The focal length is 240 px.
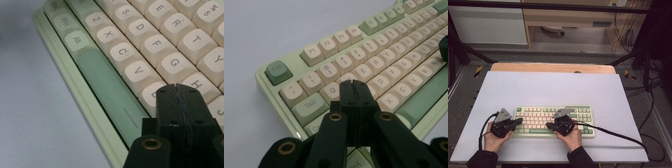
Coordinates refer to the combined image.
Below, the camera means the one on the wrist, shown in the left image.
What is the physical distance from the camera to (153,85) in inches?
5.10

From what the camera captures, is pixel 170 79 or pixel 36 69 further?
pixel 36 69

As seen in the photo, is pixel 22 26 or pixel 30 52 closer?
pixel 30 52

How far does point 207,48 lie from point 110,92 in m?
0.06

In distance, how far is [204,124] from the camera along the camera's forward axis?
2.66 inches

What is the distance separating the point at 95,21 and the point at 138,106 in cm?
7.4

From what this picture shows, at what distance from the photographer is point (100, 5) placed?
185 mm

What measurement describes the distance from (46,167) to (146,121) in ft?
0.32

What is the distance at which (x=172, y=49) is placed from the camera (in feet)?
0.46

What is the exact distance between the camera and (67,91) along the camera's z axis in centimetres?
18.4

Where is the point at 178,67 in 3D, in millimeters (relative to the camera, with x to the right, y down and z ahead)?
(37, -9, 130)

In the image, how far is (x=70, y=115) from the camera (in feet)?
0.56

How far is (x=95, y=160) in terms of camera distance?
0.15 m

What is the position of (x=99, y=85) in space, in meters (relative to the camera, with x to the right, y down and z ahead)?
(-0.006, 0.001, 0.144)

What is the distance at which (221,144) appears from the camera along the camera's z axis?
6.2 centimetres

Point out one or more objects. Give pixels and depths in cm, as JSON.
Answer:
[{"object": "keyboard", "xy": [209, 50], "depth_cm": 12.9}]

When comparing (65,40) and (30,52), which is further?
(30,52)

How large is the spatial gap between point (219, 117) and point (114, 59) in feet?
0.23
